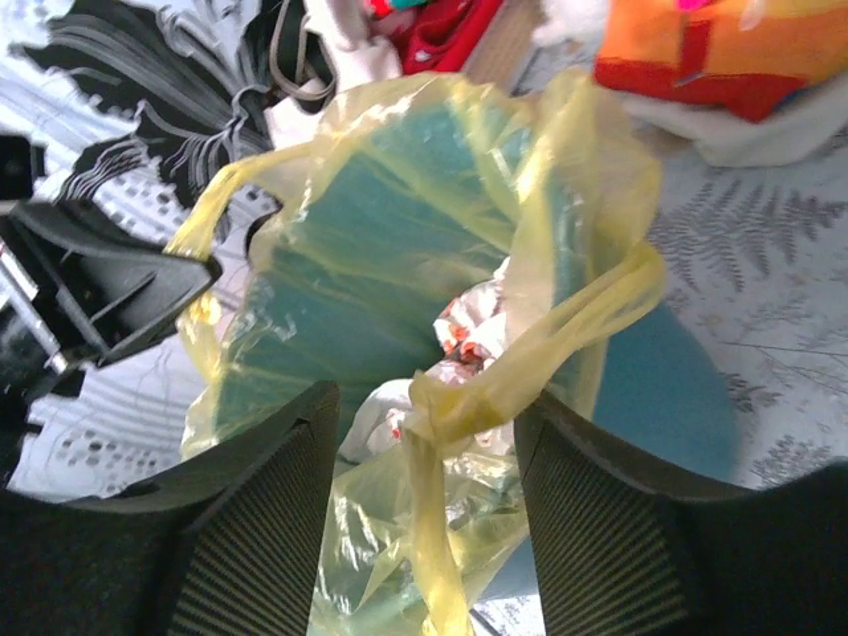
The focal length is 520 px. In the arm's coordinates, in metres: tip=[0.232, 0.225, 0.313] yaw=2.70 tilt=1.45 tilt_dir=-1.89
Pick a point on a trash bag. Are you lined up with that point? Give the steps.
Trash bag: pixel (431, 178)
Where the gripper would land if lowered vertically: (751, 515)
Offset right in the picture ≈ -0.037 m
Offset up in the picture ≈ 0.142 m
Picture right, in the arm's axes = (cos(yaw), sin(yaw)) = (cos(2.70), sin(2.70)) = (-0.904, 0.427)
Picture up, in the arm's axes = (-sin(yaw), cos(yaw)) = (-0.427, -0.904)
Move = offset right * picture right + offset up * picture up = -0.037 * (-0.904, 0.427) + 0.142 * (-0.427, -0.904) = (-0.027, -0.144) m
New position = tip + move = (0.232, 0.225) + (-0.027, -0.144) = (0.205, 0.081) m
Length of the move = sqrt((-0.027)^2 + (-0.144)^2) = 0.147 m
Lined up (within 0.02 m)? 0.147 >= 0.02, so no
